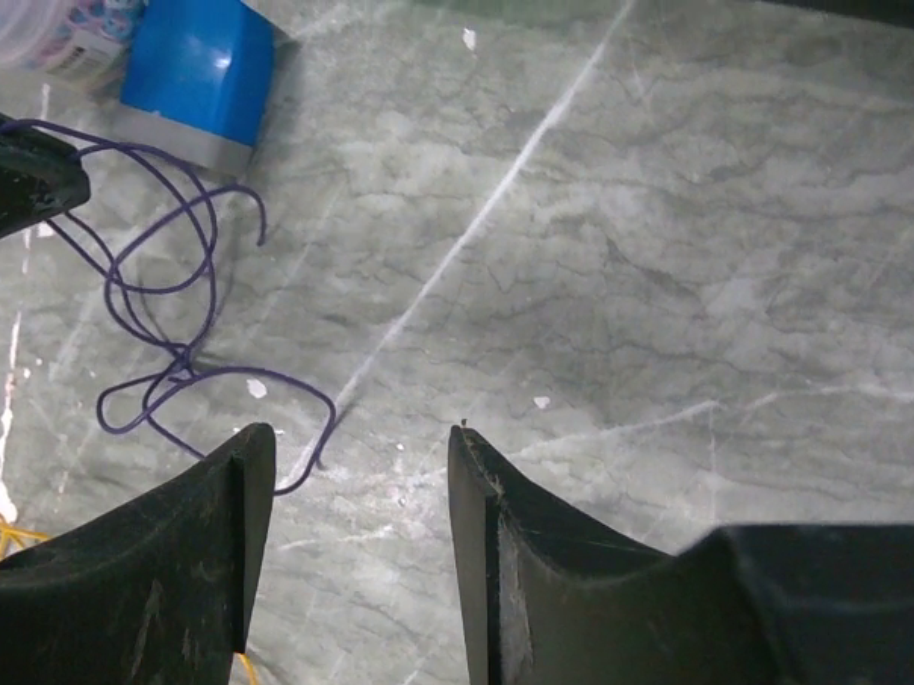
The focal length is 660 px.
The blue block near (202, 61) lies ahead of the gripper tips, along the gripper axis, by 11.6 cm.
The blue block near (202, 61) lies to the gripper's left.
